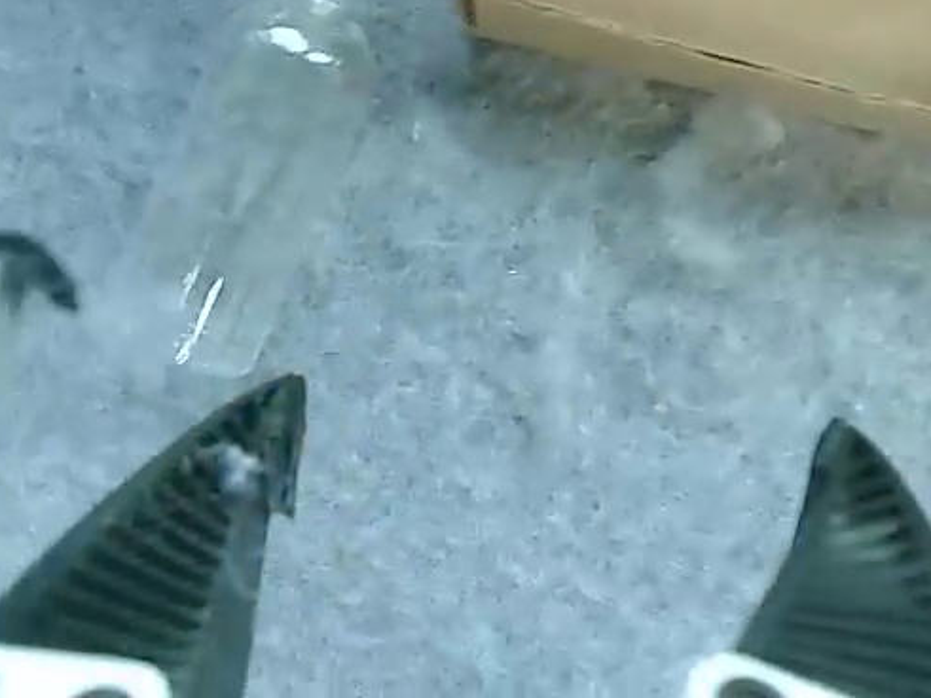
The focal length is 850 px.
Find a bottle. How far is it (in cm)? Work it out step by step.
Position in the image: (253, 175)
Edges: (180, 130), (332, 200)
Apparent span = √((332 - 180)² + (200 - 130)²) = 167 px
Real span ≈ 4.8 cm
Distance = focal length × real span / apparent span = 850 × 4.8 / 167 = 24.4 cm
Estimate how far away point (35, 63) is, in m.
0.251
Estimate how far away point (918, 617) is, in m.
0.081
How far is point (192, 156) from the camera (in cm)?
24.2
